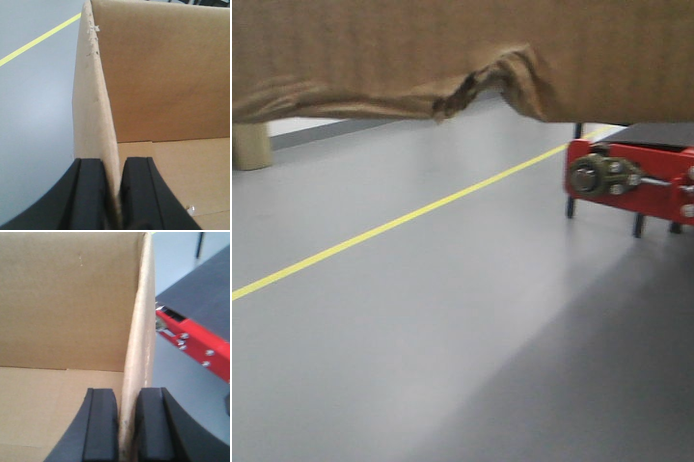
the dark belt near (229, 290) distance from lens	62.8cm.
point (96, 244) distance from lens	18.2cm.
measured depth of point (204, 343)	51.5cm.
depth to point (102, 433)	8.0cm.
depth reading for point (0, 337)	32.4cm.
line length point (204, 343) to the dark belt near (229, 290)	21.5cm.
